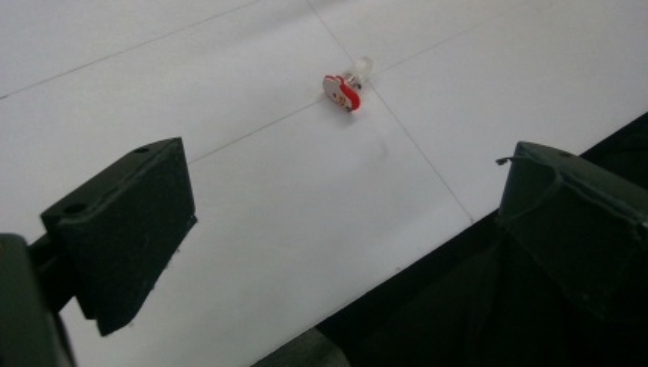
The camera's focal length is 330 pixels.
Operator: The point at 307,280 closer than 20 centimeters to the lens?
(A) Yes
(B) No
Robot: A
Operator: Please determine whether the point at 239,57 is closer to the camera than the point at 48,202.
(A) No
(B) Yes
Robot: A
Operator: depth of the point at 353,259
(A) 16.7 centimeters
(B) 29.3 centimeters
Robot: A
Operator: Estimate how far from the lens the point at 51,172 is.
(A) 38.5 centimeters
(B) 8.0 centimeters
(C) 17.5 centimeters
Robot: C
Operator: Estimate how far from the lens the point at 223,250 is.
(A) 27.8 centimeters
(B) 9.9 centimeters
(C) 16.6 centimeters
(D) 46.8 centimeters
Robot: C
Operator: Range to the point at 0,100?
(A) 18.9 centimeters
(B) 35.5 centimeters
(C) 10.1 centimeters
Robot: A
